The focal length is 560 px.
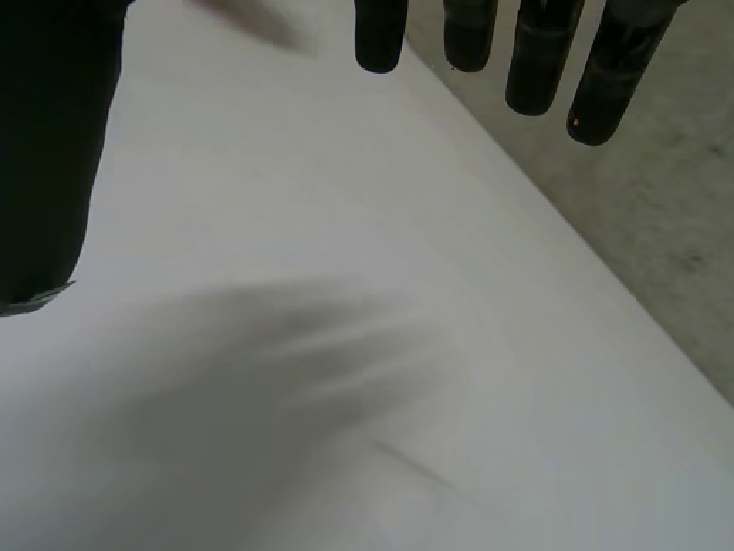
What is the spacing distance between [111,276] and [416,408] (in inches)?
6.06

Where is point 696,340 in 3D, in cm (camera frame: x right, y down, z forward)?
(36.8, 7.2, 62.8)

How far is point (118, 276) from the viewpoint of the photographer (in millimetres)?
220

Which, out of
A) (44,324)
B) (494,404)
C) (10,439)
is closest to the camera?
(10,439)

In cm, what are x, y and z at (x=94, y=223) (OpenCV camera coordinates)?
(-11.3, -2.2, 22.9)

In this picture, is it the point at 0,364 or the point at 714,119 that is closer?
the point at 0,364

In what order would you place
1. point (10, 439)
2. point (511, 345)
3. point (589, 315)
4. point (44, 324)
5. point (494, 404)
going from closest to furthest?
point (10, 439)
point (44, 324)
point (494, 404)
point (511, 345)
point (589, 315)

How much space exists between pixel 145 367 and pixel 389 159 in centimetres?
31.3

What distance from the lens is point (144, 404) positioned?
0.19 meters

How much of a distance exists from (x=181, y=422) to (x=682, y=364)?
0.57m

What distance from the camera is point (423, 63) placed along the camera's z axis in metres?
0.81

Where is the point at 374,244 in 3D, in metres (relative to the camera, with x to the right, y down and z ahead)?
(0.004, -0.020, 0.358)

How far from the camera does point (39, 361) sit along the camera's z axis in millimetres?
179

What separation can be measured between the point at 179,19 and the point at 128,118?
0.16 meters

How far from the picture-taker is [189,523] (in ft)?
0.57

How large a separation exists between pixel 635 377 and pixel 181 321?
1.343ft

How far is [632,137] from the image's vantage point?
2.135 feet

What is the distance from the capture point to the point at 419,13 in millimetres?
810

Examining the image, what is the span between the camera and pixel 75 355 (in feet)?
0.61

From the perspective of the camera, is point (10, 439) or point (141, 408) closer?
point (10, 439)

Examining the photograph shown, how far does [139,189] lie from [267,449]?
5.32 inches

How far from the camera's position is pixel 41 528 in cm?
15.0

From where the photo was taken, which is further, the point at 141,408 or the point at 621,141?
the point at 621,141
